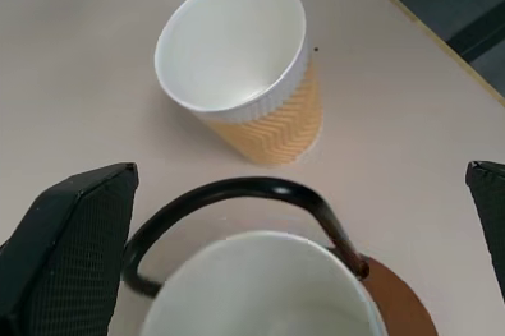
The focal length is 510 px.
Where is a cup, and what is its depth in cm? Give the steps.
Position in the image: (234, 55)
Edge pixels: (163, 88), (311, 61)
Size in pixels = sqrt((311 - 163)**2 + (88 - 61)**2) = 150 px
True size ~ 6.8 cm
Distance from the camera = focal length * true size / size in pixels = 510 * 6.8 / 150 = 23.1 cm
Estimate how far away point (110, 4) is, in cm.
38.3
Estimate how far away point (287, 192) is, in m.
0.146
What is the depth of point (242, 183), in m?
0.146
